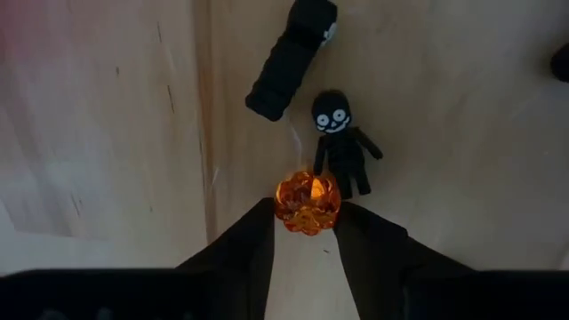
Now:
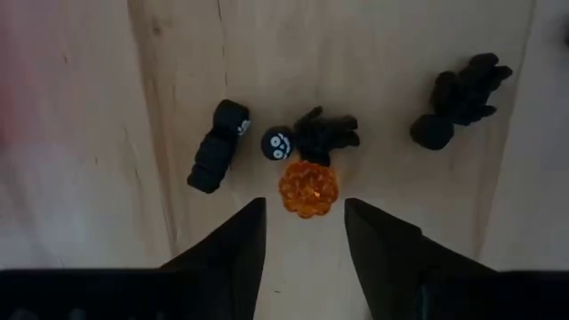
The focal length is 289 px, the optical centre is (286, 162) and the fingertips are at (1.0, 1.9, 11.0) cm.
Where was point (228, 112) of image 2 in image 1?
[310, 8]
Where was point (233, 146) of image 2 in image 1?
[309, 59]
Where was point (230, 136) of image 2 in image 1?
[311, 43]
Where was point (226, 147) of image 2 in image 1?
[303, 58]
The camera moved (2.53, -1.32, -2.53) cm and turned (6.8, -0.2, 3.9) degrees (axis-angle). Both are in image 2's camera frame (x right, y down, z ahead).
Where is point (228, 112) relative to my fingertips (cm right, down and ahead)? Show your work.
Same point in image 1: (310, 8)
Lens distortion: small
Without the rotation = (310, 8) rotated by (-6.8, 0.2, -3.9) degrees = (301, 48)
Disparity in x = 301 − 228 = 73 px
Pixels from centre = 301 − 286 = 15 px
Depth = (focal length × move right − pixels from centre × move ahead) / disparity = (289 × 2.53 − 15 × (-2.53)) / 73 = (731.17 − (-37.95)) / 73 = 769.12 / 73 = 10.5 cm
Right of the camera = (x − centre x) × depth / focal length = (228 − 286) × 10.5 / 289 = -2.1 cm
Down from the camera = (y − centre y) × depth / focal length = (112 − 162) × 10.5 / 289 = -1.8 cm
Offset = (right, down, depth) − fingertips = (-2.1, -1.8, 10.5) − (1.0, 1.9, 11.0) = (-3.1, -3.7, -0.5) cm
Between the fingers? no
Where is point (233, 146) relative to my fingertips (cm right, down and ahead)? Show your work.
Same point in image 1: (309, 59)
Lens distortion: small
Without the rotation = (309, 59) rotated by (-6.8, 0.2, -3.9) degrees = (304, 95)
Disparity in x = 304 − 233 = 71 px
Pixels from centre = 304 − 286 = 18 px
Depth = (focal length × move right − pixels from centre × move ahead) / disparity = (289 × 2.53 − 18 × (-2.53)) / 71 = (731.17 − (-45.54)) / 71 = 776.71 / 71 = 10.9 cm
Right of the camera = (x − centre x) × depth / focal length = (233 − 286) × 10.9 / 289 = -2.0 cm
Down from the camera = (y − centre y) × depth / focal length = (146 − 162) × 10.9 / 289 = -0.6 cm
Offset = (right, down, depth) − fingertips = (-2.0, -0.6, 10.9) − (1.0, 1.9, 11.0) = (-3.0, -2.5, -0.1) cm
Between the fingers? no
